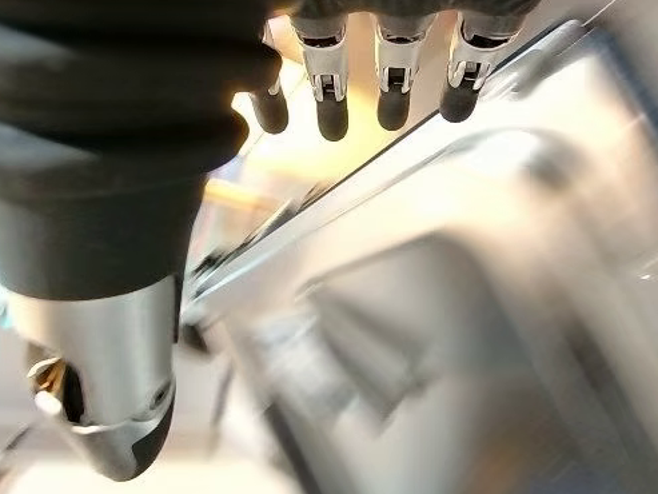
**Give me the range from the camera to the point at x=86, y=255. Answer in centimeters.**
around 6.3 centimeters

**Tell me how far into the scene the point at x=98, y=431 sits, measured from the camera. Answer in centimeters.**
around 8.8 centimeters

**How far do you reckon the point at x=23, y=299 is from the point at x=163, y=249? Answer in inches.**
around 0.9 inches

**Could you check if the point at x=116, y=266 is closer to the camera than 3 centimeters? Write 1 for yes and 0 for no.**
0

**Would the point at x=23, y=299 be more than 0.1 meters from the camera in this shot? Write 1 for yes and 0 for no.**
0

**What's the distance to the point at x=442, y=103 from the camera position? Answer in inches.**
around 6.8 inches

